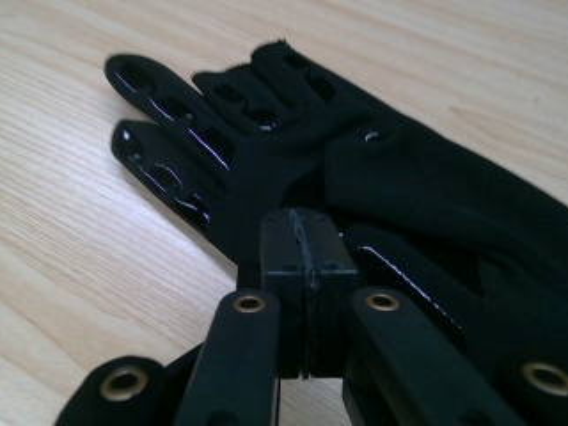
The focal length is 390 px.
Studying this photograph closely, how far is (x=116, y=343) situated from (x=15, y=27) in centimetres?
17.0

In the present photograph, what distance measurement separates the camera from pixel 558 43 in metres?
0.221

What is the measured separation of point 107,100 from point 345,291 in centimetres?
14.3

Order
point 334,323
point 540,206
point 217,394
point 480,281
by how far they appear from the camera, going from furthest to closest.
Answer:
point 540,206
point 480,281
point 334,323
point 217,394

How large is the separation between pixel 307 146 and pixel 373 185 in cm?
2.8

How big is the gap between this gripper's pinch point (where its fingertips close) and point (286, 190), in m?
0.022

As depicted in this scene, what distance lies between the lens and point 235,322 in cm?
6.4

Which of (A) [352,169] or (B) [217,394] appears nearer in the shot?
(B) [217,394]

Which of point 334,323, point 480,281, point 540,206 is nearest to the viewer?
point 334,323

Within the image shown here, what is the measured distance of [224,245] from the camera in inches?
4.98

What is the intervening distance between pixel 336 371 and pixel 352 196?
0.220 ft

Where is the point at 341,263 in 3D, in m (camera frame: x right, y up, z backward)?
(0.011, -0.010, -0.078)

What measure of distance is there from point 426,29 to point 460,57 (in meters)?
0.026

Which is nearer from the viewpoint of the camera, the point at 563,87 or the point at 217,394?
the point at 217,394

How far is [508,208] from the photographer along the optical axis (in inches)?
5.71

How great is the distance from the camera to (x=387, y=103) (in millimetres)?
183

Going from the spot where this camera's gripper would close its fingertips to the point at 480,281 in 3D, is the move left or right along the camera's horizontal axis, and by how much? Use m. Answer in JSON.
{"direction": "right", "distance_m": 0.059}

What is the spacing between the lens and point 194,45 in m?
0.191

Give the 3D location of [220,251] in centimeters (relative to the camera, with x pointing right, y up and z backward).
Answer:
(-2.1, -1.3, -13.0)

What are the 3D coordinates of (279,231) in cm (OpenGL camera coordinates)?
(-0.1, -0.4, -9.2)

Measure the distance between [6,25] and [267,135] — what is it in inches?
6.10

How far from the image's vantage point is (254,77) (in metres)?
0.168

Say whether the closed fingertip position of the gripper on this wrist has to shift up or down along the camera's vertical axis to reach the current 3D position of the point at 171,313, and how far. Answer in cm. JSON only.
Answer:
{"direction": "down", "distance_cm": 2.6}

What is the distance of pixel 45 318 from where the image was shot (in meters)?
0.118

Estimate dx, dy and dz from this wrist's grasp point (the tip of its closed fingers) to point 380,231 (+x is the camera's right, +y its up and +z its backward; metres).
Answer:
(0.029, 0.001, -0.012)

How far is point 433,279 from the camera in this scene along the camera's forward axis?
109 mm

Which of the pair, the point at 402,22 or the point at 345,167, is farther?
the point at 402,22
